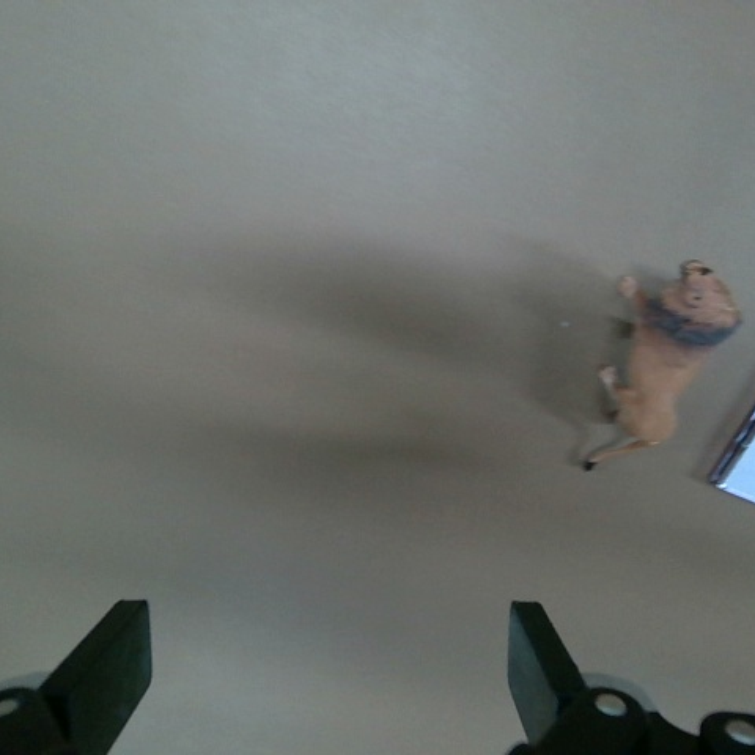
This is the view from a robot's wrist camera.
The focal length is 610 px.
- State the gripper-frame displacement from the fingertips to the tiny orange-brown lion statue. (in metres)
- Approximately 0.145 m to the right, 0.080 m up and 0.106 m forward.
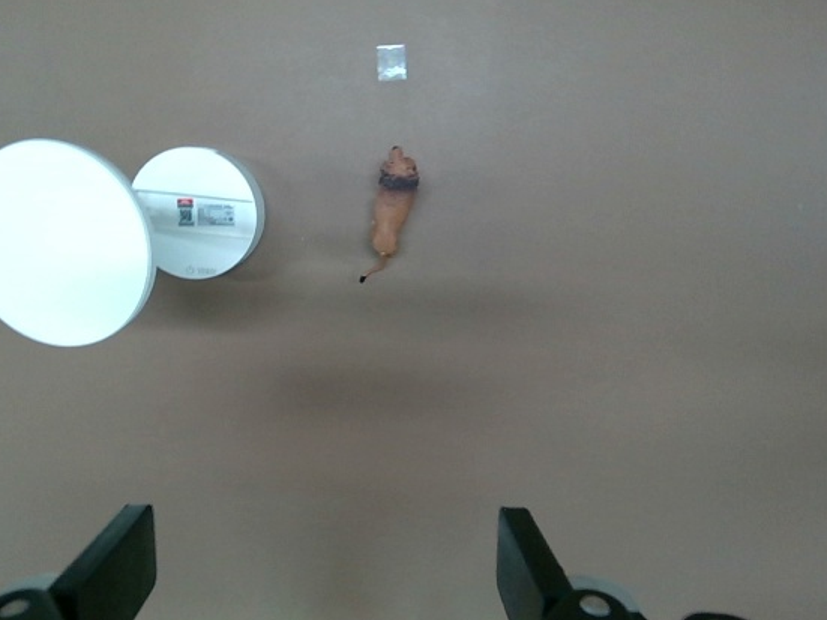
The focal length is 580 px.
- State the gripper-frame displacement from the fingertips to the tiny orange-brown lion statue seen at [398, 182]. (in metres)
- Approximately 0.037 m to the right, 0.131 m up and 0.320 m forward.
